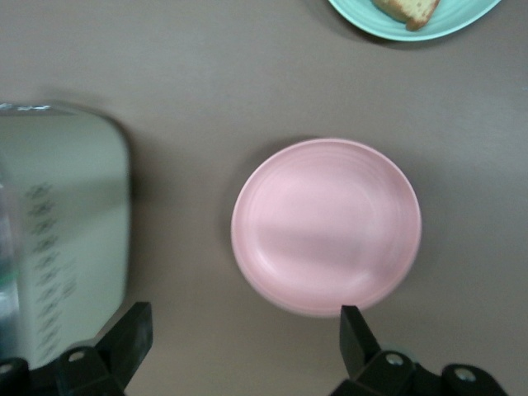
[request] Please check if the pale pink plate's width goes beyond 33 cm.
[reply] No
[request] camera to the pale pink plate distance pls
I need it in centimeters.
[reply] The distance from the camera to the pale pink plate is 36.0 cm.
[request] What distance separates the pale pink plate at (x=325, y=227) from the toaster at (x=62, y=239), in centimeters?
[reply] The distance of the pale pink plate from the toaster is about 25.2 cm.
